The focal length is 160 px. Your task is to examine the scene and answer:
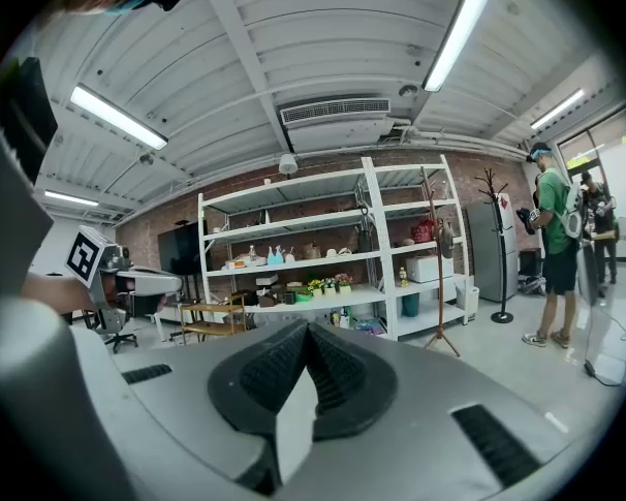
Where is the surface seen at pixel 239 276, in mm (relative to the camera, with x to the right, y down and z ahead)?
(-1122, 397, 2238)

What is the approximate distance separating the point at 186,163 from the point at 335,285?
10.194ft

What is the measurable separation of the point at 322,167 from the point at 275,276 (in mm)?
1687

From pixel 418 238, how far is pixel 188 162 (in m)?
3.598

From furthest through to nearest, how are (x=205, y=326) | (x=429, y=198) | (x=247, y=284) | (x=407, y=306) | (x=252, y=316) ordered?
(x=247, y=284) → (x=252, y=316) → (x=407, y=306) → (x=205, y=326) → (x=429, y=198)

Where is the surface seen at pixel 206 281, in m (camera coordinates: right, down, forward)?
(-1.241, 0.366, 1.599)

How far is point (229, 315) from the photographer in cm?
169.5

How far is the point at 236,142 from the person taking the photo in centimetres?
191.7

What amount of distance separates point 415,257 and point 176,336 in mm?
3553

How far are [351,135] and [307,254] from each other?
1672 millimetres

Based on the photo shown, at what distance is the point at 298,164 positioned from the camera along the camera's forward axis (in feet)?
7.101

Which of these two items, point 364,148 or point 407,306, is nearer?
point 407,306

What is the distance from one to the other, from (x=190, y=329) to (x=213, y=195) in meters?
2.069

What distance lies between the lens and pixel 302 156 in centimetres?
201.7

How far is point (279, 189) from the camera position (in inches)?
66.18

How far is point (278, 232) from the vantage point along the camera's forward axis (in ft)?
6.850

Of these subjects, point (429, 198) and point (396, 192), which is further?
point (396, 192)

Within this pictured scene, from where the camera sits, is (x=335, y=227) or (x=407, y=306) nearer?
(x=407, y=306)

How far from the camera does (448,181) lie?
1.361 meters

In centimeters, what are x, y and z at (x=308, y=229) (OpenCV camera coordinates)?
(-6.3, -27.8, 209.1)

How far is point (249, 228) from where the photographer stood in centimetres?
154.0

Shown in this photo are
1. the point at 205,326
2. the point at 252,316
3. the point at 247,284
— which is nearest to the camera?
the point at 205,326

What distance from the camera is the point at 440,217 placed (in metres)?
1.951
